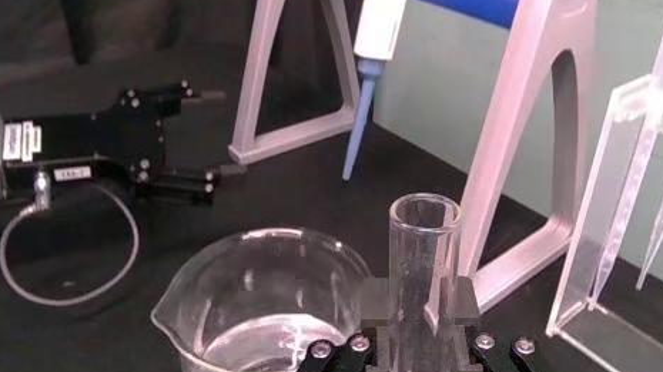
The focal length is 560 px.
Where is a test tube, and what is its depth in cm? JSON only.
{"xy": [424, 218], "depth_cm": 14.7}
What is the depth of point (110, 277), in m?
0.425
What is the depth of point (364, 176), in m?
0.575
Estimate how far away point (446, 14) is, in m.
0.914
